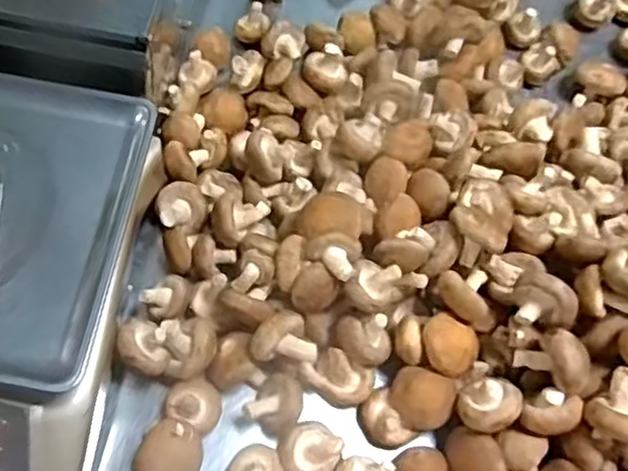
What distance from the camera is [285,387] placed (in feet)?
1.66

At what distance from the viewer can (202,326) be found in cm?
51.4

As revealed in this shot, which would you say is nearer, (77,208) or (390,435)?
(77,208)

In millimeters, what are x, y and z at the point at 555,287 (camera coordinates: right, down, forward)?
(171, 39, 506)

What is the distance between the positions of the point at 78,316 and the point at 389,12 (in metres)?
0.50

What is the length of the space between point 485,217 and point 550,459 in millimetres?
192

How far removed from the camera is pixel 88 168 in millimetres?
497

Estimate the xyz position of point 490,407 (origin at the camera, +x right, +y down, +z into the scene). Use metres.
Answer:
(0.127, 0.129, 0.507)

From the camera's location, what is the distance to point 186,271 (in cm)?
56.8

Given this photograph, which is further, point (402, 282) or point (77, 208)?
point (402, 282)

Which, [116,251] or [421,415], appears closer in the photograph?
[116,251]

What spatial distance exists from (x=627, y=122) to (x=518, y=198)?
9.15 inches

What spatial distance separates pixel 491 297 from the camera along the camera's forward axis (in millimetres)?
564

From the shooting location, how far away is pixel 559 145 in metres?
0.66

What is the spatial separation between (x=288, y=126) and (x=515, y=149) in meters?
0.21

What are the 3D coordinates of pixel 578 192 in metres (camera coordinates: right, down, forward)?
(0.224, -0.036, 0.610)

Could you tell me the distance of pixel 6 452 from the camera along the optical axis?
42.8cm

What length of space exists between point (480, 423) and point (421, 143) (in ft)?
0.83

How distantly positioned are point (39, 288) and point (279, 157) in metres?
0.25

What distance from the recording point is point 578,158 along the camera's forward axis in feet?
2.09

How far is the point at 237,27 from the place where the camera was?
2.353 ft
